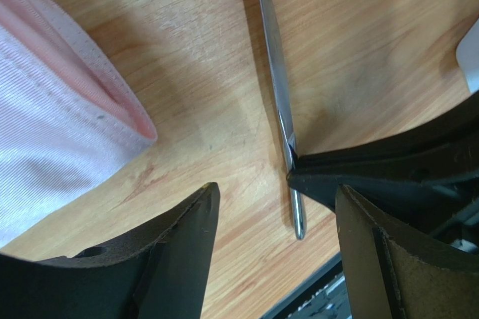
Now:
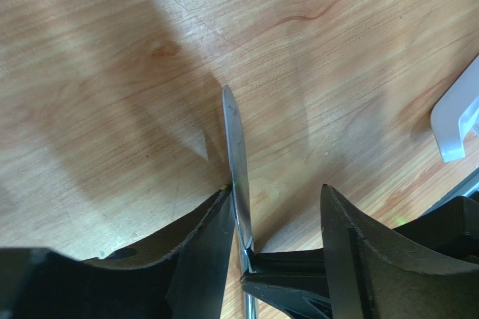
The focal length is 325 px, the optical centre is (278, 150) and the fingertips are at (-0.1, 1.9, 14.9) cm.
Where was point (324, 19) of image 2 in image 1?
out of view
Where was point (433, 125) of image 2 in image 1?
[458, 59]
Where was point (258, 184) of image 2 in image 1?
[320, 101]
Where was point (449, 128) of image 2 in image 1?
[474, 60]
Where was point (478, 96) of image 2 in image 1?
out of view
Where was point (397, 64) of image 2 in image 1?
[427, 0]
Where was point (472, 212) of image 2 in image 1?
out of view
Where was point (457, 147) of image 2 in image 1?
out of view
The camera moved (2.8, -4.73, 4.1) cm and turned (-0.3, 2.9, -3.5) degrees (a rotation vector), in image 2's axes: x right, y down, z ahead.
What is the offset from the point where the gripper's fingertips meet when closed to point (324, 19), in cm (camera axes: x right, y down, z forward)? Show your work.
Same point in image 1: out of view, so can't triangulate
Depth ~ 13.0 cm
Right of the camera = (x - centre x) * depth / focal length = (324 - 278) * 13.0 / 325 = 1.8 cm
Down from the camera = (y - centre y) * depth / focal length = (19 - 150) * 13.0 / 325 = -5.2 cm
Offset = (right, down, depth) - fingertips = (1.8, -5.2, 13.0) - (-0.1, 1.9, 14.9) = (1.9, -7.1, -1.9) cm
If I closed now, would that point be between the fingertips? no
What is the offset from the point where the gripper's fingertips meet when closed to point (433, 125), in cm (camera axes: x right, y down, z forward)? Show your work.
Same point in image 1: (458, 59)
Lens distortion: small
Corrected for the turn = (458, 59) rotated by (0.3, -2.9, 3.5) degrees = (442, 70)
Parallax in y = 70 - 125 = -55 px
Pixels from centre = 70 - 150 = -80 px
Depth = (focal length * move down - pixels from centre * move ahead) / parallax = (325 * (-4.73) - (-80) * 4.1) / (-55) = (-1537.25 - (-328)) / (-55) = -1209.25 / (-55) = 22.0 cm
Right of the camera = (x - centre x) * depth / focal length = (433 - 278) * 22.0 / 325 = 10.5 cm
Down from the camera = (y - centre y) * depth / focal length = (125 - 150) * 22.0 / 325 = -1.7 cm
Offset = (right, down, depth) - fingertips = (10.5, -1.7, 22.0) - (-0.1, 1.9, 14.9) = (10.6, -3.6, 7.1) cm
If I closed now, would that point be between the fingertips? no
